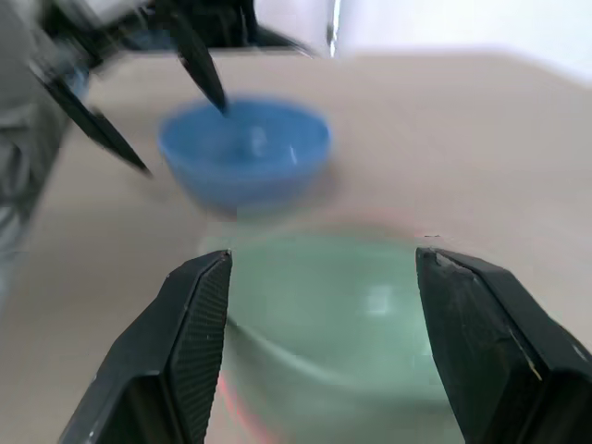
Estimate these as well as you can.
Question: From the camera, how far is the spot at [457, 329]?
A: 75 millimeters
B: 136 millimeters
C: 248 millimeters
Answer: A

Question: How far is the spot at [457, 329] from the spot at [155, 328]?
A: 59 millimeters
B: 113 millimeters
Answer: A

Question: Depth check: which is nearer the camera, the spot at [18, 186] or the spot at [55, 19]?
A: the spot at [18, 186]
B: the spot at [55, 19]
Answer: B

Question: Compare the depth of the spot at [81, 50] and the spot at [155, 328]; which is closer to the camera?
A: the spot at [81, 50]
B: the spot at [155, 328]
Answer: B

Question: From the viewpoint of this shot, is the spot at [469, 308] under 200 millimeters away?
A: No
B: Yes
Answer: B

